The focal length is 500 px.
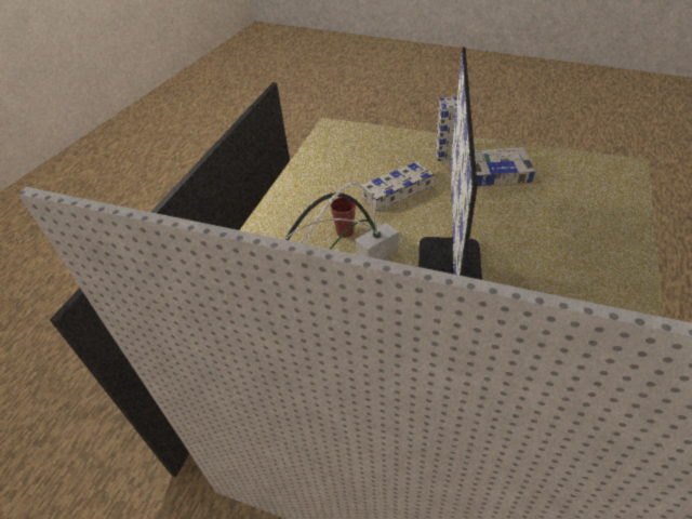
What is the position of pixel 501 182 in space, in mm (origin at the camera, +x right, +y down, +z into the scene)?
(502, -250, 1630)

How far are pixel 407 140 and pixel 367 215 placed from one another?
61.5 cm

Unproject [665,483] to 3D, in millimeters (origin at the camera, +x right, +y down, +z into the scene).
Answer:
(501, 352, 789)

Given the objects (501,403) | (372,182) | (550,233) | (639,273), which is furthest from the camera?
(372,182)

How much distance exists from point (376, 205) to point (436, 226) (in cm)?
19.5

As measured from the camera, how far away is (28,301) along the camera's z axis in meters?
2.520

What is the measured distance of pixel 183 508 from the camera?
1.769 meters

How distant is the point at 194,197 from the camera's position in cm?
161.0

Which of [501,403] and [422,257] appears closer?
[501,403]

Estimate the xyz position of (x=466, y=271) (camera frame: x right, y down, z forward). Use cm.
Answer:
(32.7, 3.4, 136.5)

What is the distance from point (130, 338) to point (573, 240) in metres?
1.193

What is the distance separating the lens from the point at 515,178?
5.323ft

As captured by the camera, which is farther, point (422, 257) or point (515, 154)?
point (515, 154)

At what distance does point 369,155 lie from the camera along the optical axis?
1.804 m

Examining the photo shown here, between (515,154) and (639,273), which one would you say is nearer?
(639,273)

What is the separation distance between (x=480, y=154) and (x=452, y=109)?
0.185 meters

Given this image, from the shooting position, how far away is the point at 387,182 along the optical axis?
1604 mm

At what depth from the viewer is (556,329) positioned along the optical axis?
63.2 centimetres

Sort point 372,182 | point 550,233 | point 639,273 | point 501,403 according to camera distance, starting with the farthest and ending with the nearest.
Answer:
point 372,182 → point 550,233 → point 639,273 → point 501,403

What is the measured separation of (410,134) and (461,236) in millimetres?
951

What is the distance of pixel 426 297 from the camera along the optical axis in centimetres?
67.5

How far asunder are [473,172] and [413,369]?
0.355 metres

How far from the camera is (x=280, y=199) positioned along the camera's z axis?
165.7 centimetres
